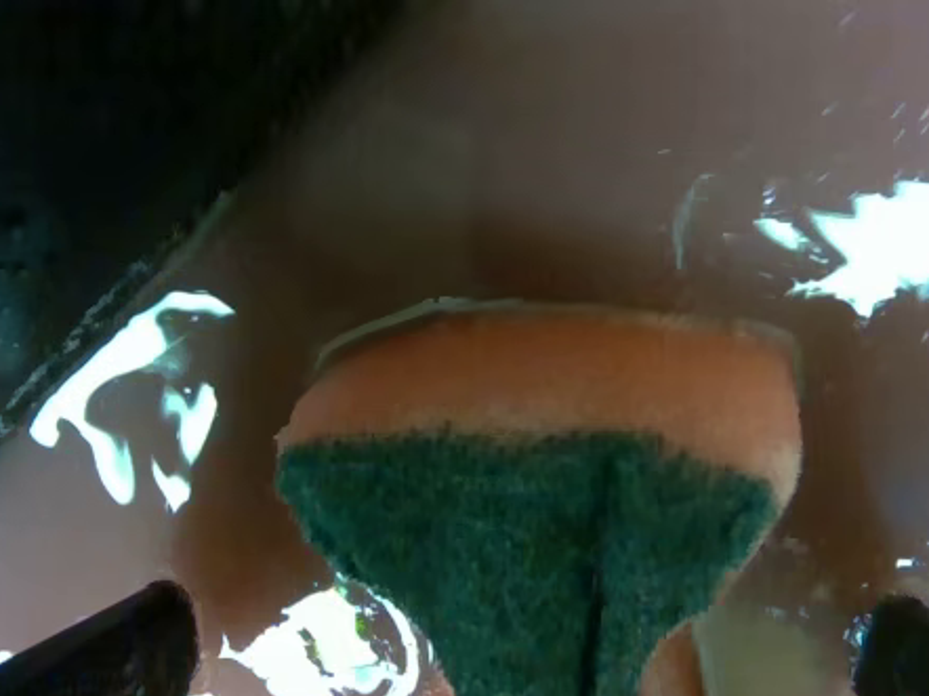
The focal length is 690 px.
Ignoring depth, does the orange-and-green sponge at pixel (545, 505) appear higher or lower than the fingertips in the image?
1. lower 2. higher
2
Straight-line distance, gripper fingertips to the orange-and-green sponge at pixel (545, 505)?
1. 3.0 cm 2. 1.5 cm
1
